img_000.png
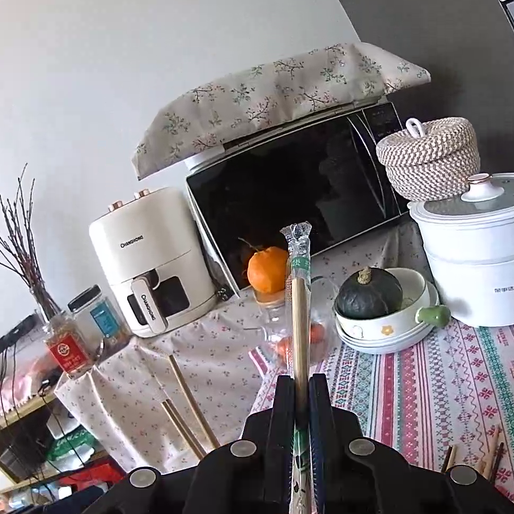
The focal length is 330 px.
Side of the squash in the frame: right.
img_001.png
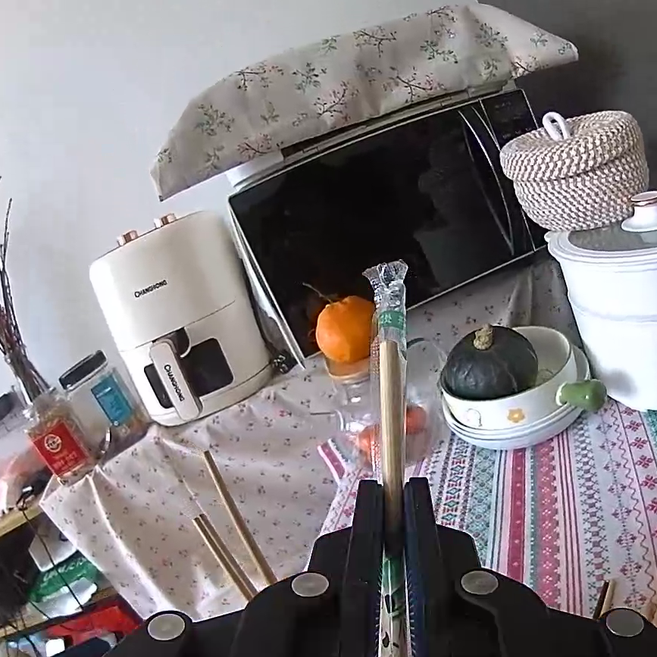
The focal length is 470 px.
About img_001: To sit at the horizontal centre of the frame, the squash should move left.
